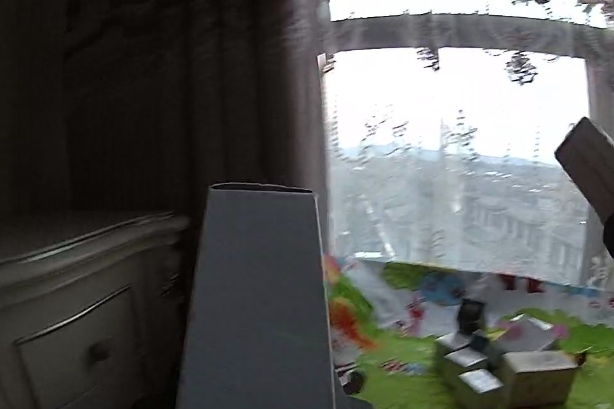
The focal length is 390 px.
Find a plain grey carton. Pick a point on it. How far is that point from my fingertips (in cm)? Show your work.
Where the fingertips would meet: pixel (248, 362), depth ≈ 13.1 cm
Plain grey carton: pixel (254, 406), depth ≈ 7.9 cm
Ahead = object depth − fingertip depth = 7.9 − 13.1 = -5.2 cm
Right of the fingertips ≈ 0.1 cm
Down from the fingertips ≈ -0.4 cm
Total distance = √(ahead² + right² + down²) = √((-5.2)² + 0.1² + (-0.4)²) = 5.2 cm
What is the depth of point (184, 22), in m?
0.59
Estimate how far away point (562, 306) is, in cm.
57.6
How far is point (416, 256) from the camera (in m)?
0.78
